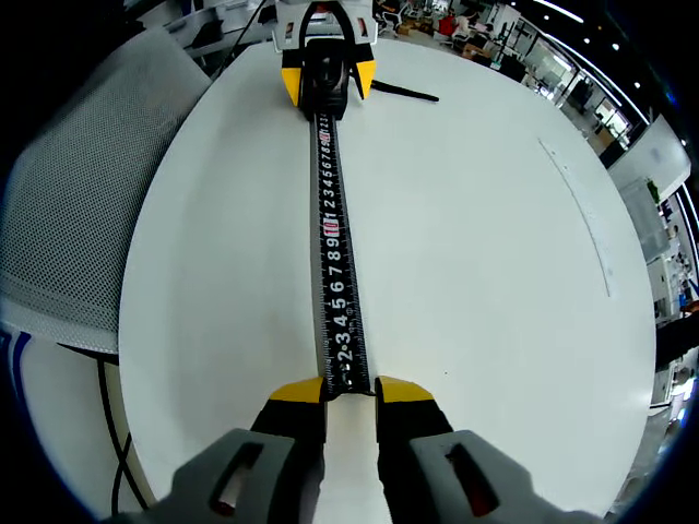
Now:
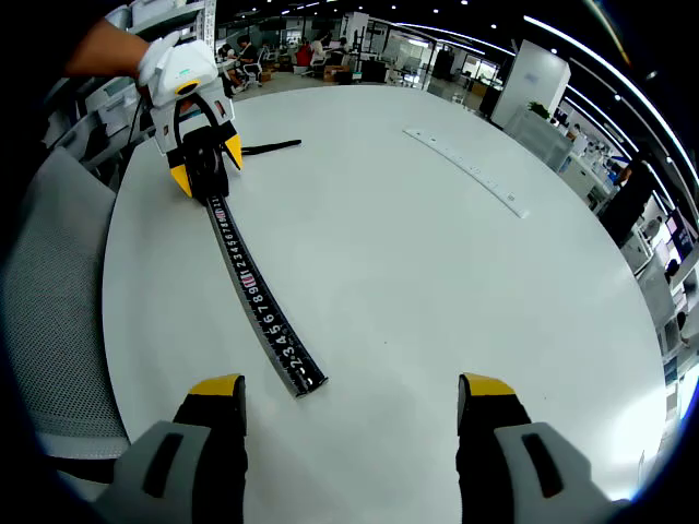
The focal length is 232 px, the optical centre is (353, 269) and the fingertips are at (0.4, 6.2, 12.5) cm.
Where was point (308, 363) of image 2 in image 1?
[359, 362]
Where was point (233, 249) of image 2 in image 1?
[326, 182]
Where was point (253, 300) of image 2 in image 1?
[328, 256]
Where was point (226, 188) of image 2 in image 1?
[341, 112]
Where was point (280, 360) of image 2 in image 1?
[327, 343]
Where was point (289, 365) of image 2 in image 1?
[336, 353]
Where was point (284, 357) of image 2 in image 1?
[334, 343]
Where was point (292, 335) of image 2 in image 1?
[356, 320]
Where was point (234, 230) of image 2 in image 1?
[335, 161]
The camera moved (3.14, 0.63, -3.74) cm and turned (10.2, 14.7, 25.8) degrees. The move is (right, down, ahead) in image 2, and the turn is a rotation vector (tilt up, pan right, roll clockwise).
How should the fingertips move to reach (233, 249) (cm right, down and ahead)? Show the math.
In image 1: (326, 182)
Lens distortion: small
Without the rotation = (326, 182) rotated by (-10.2, -14.7, -25.8) degrees = (238, 255)
Shift in y = 255 − 249 = 6 px, too small to triangulate
Estimated depth ≈ 19.5 cm
Right of the camera ≈ -11.2 cm
Down from the camera ≈ -1.9 cm
Offset = (right, down, depth) − fingertips = (-11.2, -1.9, 19.5) − (0.4, 6.2, 12.5) = (-11.6, -8.1, 7.0) cm
Is that point where the fingertips would close? no
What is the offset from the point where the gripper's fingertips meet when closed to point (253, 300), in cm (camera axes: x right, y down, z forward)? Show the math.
In image 1: (328, 256)
Lens distortion: too large to triangulate
Estimated depth ≈ 16.8 cm
Right of the camera ≈ -7.7 cm
Down from the camera ≈ 2.4 cm
Offset = (right, down, depth) − fingertips = (-7.7, 2.4, 16.8) − (0.4, 6.2, 12.5) = (-8.1, -3.8, 4.3) cm
Is that point where the fingertips would close? no
